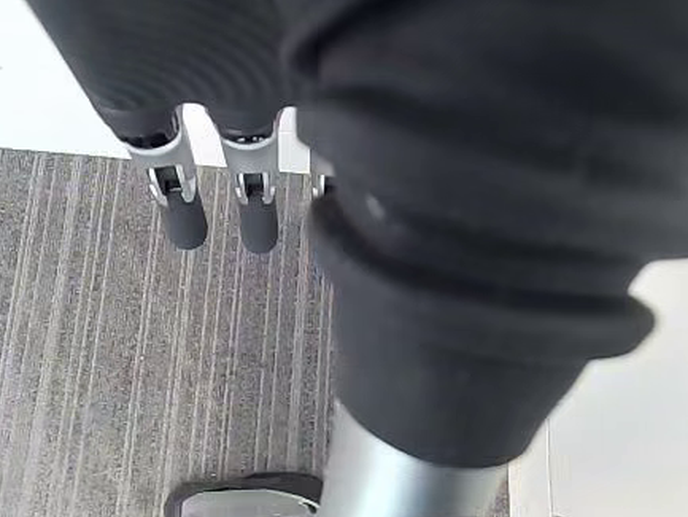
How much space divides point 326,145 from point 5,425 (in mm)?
590

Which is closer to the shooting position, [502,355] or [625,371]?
[502,355]

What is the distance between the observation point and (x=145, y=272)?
21.88 inches

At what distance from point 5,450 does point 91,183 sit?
310 mm

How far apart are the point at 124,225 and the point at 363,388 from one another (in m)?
0.575

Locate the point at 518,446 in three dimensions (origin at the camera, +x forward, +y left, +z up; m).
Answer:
(0.063, -0.023, -0.025)

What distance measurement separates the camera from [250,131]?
0.131 metres

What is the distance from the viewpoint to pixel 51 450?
489 mm

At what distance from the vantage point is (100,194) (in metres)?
0.575

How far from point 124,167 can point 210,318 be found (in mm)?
216

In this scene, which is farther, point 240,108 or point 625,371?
point 625,371

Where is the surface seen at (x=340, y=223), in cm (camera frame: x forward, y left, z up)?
(5.9, 0.0, 0.4)

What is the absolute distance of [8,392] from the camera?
0.500 m

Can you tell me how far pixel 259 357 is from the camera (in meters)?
0.543

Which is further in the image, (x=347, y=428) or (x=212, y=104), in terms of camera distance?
(x=212, y=104)

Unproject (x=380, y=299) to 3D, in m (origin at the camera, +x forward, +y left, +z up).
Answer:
(0.056, -0.004, -0.005)

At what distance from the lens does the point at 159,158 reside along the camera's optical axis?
0.139 metres

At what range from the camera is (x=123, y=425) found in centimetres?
50.5

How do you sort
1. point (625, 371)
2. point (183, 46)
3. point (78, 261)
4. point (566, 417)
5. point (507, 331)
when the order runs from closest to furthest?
point (507, 331), point (183, 46), point (625, 371), point (566, 417), point (78, 261)

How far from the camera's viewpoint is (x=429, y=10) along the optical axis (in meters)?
0.053

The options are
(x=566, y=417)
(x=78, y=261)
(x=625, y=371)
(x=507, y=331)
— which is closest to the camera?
(x=507, y=331)

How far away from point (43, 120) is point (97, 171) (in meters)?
0.079

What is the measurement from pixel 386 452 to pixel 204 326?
0.518m
